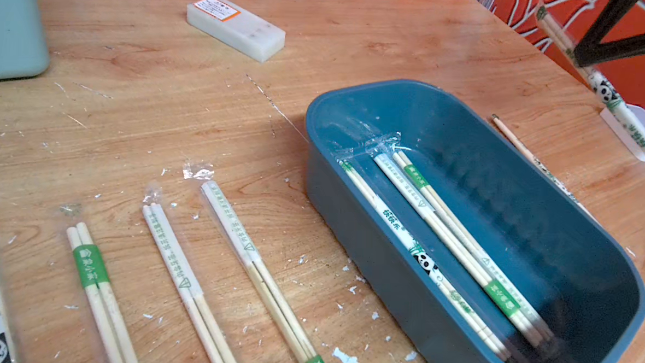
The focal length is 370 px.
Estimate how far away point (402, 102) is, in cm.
33.5
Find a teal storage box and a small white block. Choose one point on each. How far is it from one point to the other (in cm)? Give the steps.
Teal storage box: at (565, 263), depth ≈ 29.4 cm
Small white block: at (223, 19), depth ≈ 39.4 cm
Difference across the image ≈ 38.8 cm
Depth difference = 39.4 - 29.4 = 10.0 cm
Distance = √(difference across the image² + depth difference²) = √(38.8² + 10.0²) = 40.1 cm
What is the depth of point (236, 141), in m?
0.316
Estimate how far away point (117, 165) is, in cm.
26.7
